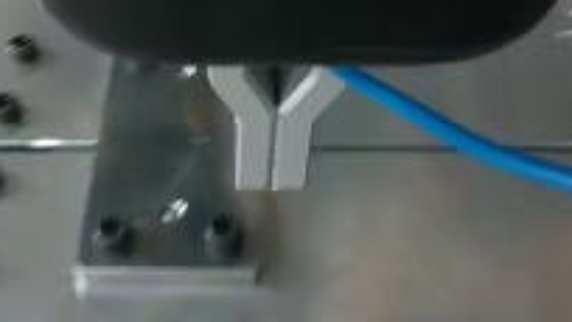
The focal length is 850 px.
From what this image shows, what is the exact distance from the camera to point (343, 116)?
0.274m

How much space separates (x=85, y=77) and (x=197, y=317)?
0.104 metres

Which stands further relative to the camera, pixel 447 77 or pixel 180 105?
pixel 447 77

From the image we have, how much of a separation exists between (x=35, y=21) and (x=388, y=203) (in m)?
0.147

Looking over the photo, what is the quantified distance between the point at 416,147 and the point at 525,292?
0.185 ft

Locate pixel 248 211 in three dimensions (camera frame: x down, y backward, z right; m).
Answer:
(0.014, -0.239, -0.011)

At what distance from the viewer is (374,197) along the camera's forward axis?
0.251 metres

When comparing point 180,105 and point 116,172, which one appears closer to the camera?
point 116,172

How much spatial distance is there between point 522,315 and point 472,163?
0.053 metres

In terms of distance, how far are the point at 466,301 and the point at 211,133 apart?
0.089 m

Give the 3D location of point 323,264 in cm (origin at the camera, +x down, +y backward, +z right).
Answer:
(2.8, -23.4, 1.0)

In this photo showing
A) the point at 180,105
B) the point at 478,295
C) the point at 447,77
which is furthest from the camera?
the point at 447,77

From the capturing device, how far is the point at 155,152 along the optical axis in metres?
0.253

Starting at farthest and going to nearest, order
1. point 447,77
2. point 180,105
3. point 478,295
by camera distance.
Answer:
point 447,77 → point 180,105 → point 478,295

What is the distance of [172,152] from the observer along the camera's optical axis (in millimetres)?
254

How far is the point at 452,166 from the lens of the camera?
261 mm

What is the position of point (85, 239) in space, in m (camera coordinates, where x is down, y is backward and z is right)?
(0.021, -0.228, -0.054)

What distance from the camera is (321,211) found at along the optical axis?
246mm

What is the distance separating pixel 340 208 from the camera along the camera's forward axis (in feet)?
0.813

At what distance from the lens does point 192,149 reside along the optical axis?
0.836 feet

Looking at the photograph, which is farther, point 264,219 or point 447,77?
point 447,77

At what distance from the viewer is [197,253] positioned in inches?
8.97
